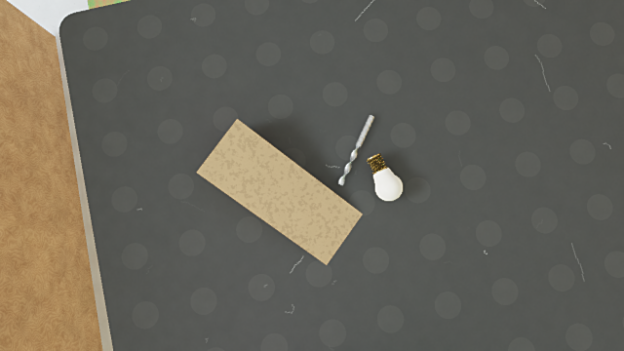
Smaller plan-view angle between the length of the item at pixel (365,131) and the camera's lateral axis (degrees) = 65°
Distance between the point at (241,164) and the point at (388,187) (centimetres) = 10.2 centimetres
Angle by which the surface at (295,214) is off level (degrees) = 16°
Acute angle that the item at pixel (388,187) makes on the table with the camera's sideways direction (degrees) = 64°
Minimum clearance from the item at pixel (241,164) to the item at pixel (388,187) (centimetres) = 1.8 centimetres
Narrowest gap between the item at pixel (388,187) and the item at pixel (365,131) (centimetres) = 0.9 centimetres
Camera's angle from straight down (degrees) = 7°
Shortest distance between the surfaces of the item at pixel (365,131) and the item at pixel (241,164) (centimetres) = 0.7 centimetres
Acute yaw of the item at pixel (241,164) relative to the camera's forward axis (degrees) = 54°
